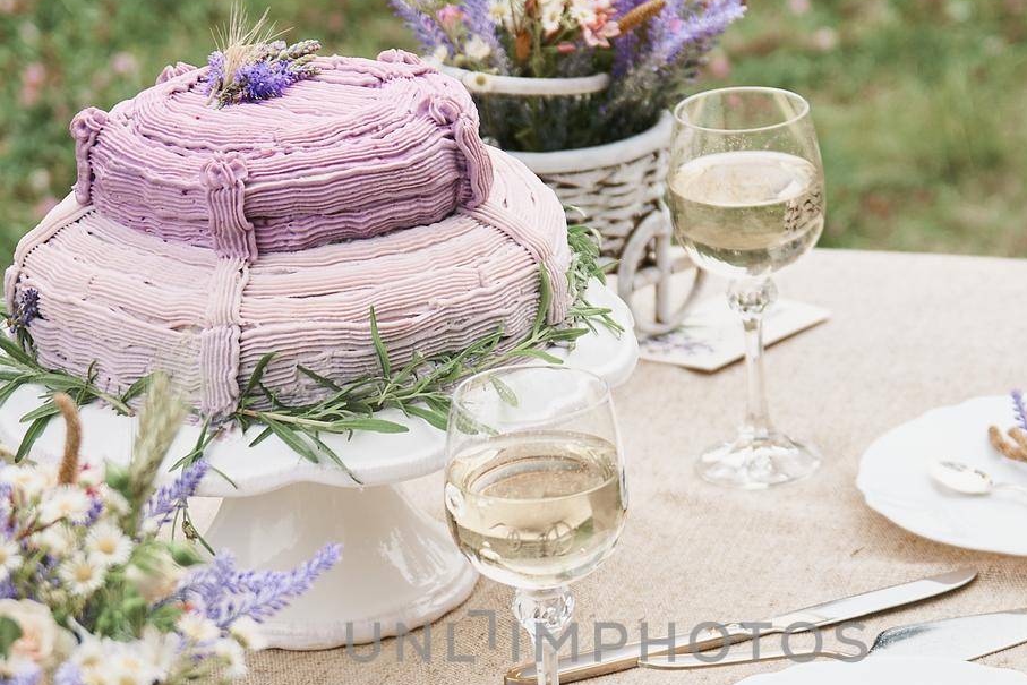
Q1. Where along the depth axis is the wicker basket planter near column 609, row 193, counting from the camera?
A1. The camera is 168.9 centimeters from the wicker basket planter near column 609, row 193.

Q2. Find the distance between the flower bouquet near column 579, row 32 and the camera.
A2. The depth is 165.6 centimeters.

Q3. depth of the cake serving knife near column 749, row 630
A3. The camera is 141.7 centimeters from the cake serving knife near column 749, row 630.

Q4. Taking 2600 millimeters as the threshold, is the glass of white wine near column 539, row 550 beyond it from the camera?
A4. No

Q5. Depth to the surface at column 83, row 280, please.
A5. I'd say 139.8 centimeters.

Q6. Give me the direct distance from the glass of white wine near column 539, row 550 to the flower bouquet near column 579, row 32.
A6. Around 52.2 centimeters.

